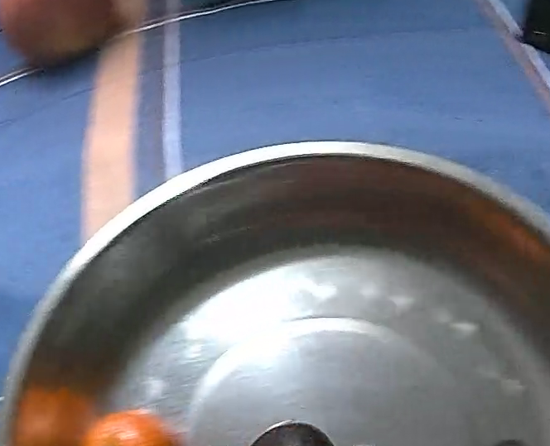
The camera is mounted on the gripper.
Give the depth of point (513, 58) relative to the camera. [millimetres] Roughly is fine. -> Its depth is about 253 mm.
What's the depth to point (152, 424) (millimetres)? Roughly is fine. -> Looks like 157 mm.
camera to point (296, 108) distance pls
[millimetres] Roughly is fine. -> About 244 mm.
